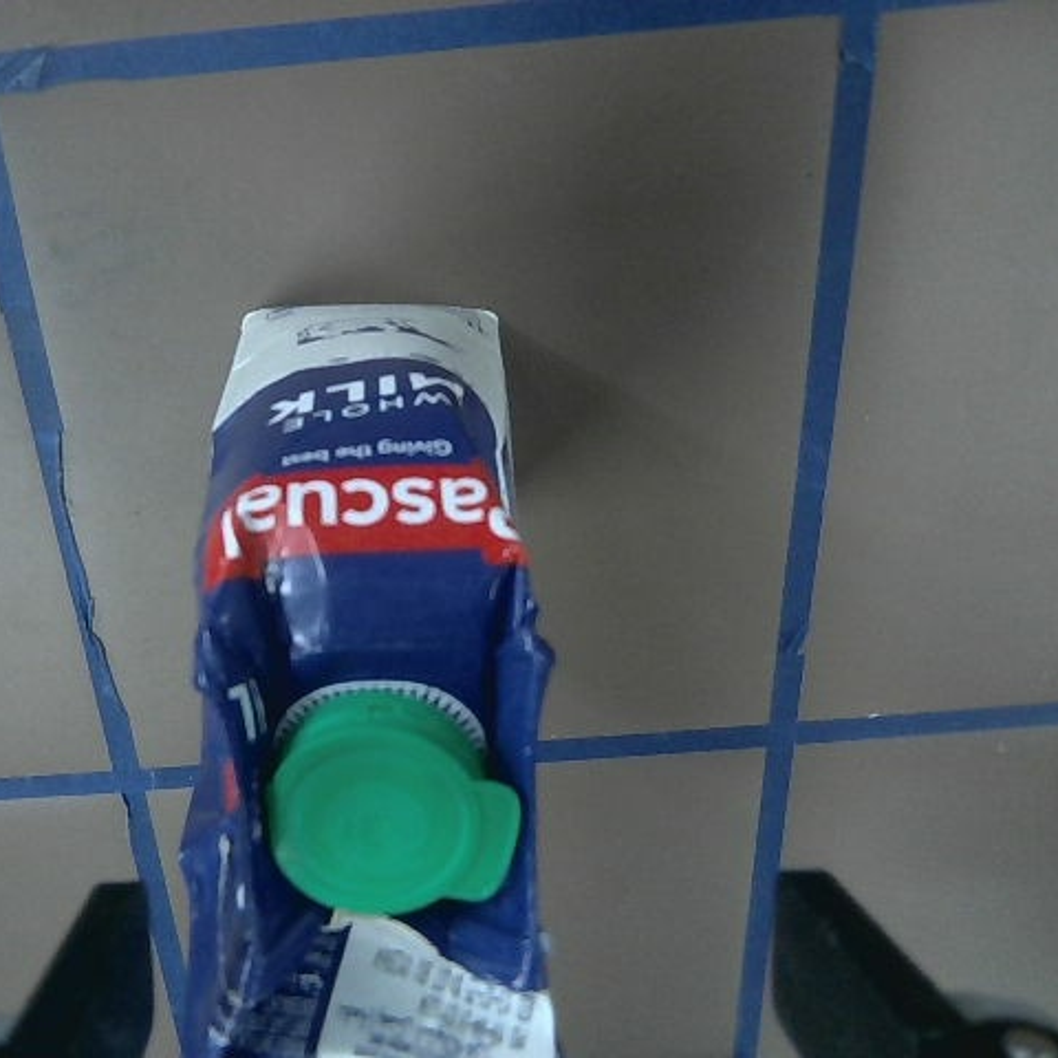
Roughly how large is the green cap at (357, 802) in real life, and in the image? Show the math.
Real size: about 3.5 cm
Endpoints: (267, 802), (519, 802)
Apparent size = 519 - 267 = 252 px
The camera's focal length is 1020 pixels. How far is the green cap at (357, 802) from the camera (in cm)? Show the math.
Depth = focal length * real size / apparent size = 1020 * 3.5 / 252 = 14.2 cm
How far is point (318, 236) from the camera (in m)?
0.292
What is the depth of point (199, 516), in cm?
33.1
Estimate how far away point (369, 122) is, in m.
0.279
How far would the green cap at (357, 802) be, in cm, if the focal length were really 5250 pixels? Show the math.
Depth = focal length * real size / apparent size = 5250 * 3.5 / 252 = 72.9 cm
